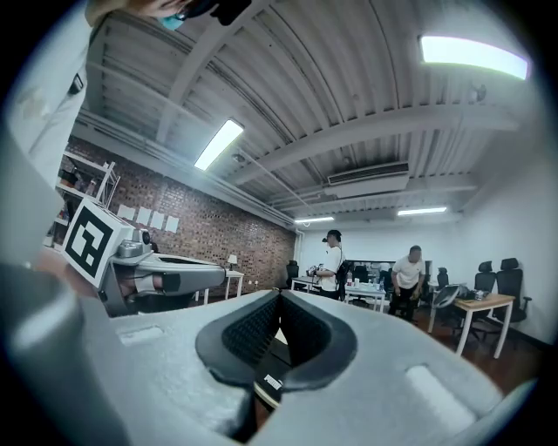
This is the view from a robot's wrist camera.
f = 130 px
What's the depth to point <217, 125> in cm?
165 centimetres

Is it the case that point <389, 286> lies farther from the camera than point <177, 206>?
yes

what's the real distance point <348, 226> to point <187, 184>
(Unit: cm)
436 centimetres

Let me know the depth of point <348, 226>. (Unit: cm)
384 centimetres

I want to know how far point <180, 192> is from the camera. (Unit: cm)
224 centimetres

